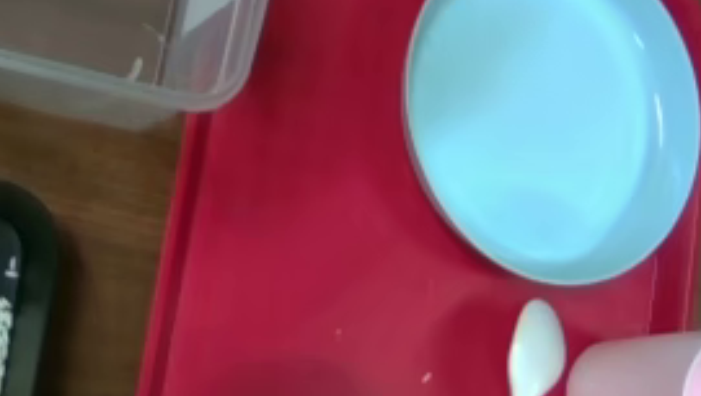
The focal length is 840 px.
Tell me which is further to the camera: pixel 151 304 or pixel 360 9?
pixel 360 9

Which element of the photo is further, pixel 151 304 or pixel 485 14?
pixel 485 14

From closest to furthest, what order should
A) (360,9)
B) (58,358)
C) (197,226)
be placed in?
(58,358), (197,226), (360,9)

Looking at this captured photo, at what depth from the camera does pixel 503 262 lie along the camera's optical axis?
0.442 meters

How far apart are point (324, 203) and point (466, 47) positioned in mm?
118

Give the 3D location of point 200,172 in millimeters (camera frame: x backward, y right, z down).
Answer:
(-391, -71, -12)

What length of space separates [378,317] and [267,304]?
6.0cm

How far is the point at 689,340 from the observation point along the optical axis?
1.367 feet

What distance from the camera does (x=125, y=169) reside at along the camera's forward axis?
37.7 centimetres

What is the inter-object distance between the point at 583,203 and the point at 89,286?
0.272 metres

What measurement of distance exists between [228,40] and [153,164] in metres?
0.099

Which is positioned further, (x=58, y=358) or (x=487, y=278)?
(x=487, y=278)

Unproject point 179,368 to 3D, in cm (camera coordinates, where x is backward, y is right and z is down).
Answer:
(-37.4, -7.8, 7.8)

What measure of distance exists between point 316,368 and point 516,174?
0.501 feet

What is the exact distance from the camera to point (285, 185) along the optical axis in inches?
16.17

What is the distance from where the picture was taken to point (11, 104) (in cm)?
35.6

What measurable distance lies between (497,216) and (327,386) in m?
0.130

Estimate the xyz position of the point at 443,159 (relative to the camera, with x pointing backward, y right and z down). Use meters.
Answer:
(-0.452, 0.045, -0.019)

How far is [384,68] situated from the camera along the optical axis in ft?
1.460

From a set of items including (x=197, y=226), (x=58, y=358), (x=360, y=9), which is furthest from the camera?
(x=360, y=9)

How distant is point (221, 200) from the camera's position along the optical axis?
1.293 ft

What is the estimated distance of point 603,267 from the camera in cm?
47.1

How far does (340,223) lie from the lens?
16.60 inches
